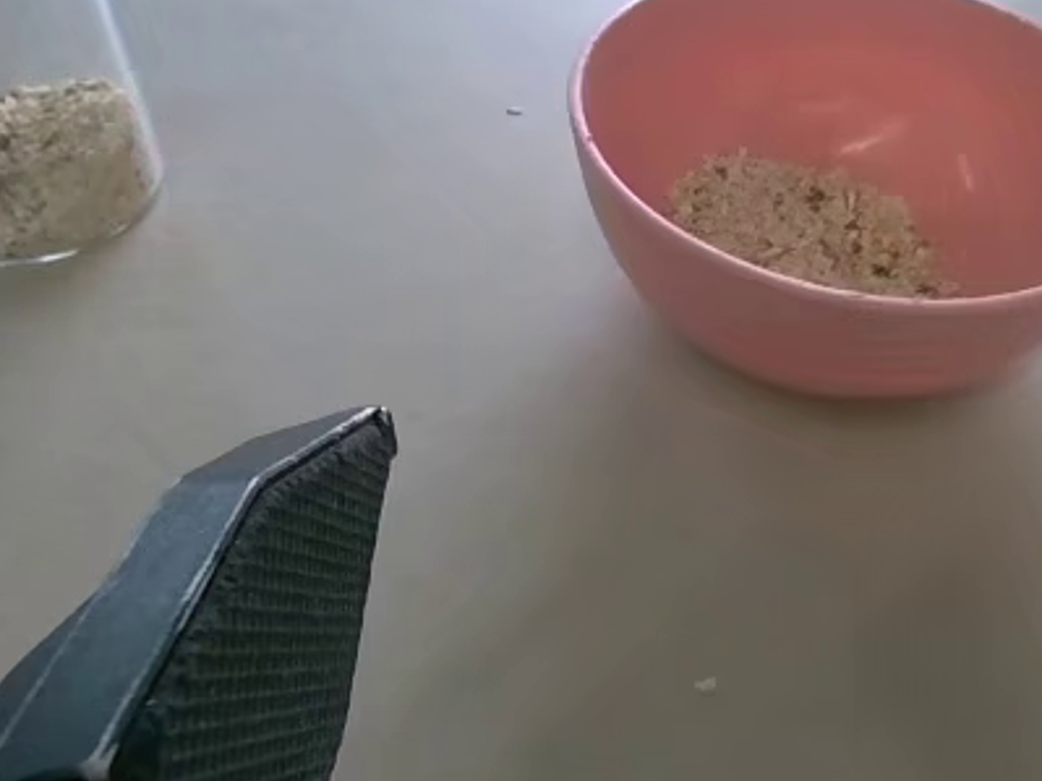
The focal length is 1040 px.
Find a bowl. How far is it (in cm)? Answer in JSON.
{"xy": [855, 330], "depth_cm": 19.0}
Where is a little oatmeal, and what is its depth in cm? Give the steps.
Pixel: (22, 160)
Edge pixels: (3, 96), (44, 261)
Size in pixels = √((44 − 3)² + (261 − 96)²) = 170 px
Actual size ≈ 4.1 cm
Depth = focal length × actual size / size in pixels = 1040 × 4.1 / 170 = 25.1 cm
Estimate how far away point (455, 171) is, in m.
0.287
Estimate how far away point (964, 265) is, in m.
0.263
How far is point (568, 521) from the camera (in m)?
0.213
